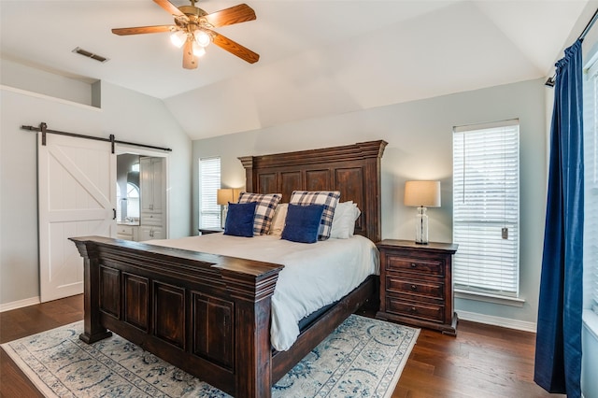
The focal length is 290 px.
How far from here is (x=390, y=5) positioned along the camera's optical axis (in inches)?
96.0

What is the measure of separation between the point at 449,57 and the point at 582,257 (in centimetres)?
210

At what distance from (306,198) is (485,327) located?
2237 mm

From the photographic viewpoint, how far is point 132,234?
5.99 meters

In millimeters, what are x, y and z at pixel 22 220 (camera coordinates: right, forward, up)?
(-3282, 3455, -261)

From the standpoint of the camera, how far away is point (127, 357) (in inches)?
89.5

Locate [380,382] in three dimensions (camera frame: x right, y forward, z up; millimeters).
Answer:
(549, 1952, -1233)

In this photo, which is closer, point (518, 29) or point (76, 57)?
point (518, 29)

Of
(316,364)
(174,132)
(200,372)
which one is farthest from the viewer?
(174,132)

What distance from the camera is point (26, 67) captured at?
12.2 feet

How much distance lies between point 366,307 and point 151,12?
3.65m

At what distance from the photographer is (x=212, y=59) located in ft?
11.4

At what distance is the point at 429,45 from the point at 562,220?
1947mm

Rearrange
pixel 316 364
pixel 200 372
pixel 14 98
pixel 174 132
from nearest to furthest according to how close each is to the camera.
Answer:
pixel 200 372 < pixel 316 364 < pixel 14 98 < pixel 174 132

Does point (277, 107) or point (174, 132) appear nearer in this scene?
point (277, 107)

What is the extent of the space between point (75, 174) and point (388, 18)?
419cm

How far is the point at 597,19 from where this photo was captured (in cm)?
149

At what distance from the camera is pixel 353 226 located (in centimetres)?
341

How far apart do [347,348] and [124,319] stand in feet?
5.90

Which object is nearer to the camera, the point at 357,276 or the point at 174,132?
the point at 357,276

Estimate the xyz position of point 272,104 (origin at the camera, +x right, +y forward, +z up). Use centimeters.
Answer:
(-38, 413, 135)

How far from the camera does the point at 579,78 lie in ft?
5.19

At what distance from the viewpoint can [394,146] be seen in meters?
3.46
